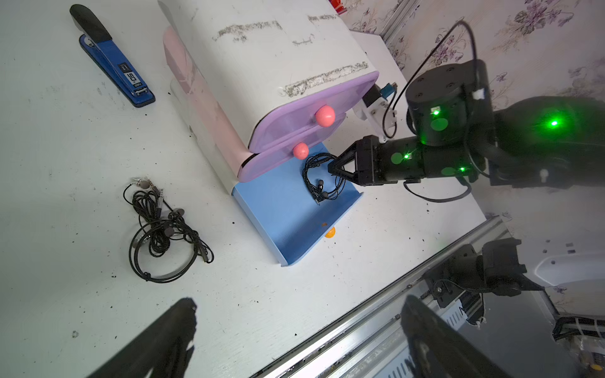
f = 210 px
Prompt: Please state the horizontal and vertical adjustment that aligns the gripper's axis with the pink knob @ column 324, row 116. (in millimeters)
Response: right 29 mm, up 47 mm

Prompt: Along the direction of approach, how far does the pink knob @ column 324, row 116 lie ahead of the tips? (in millimeters)
Response: 183 mm

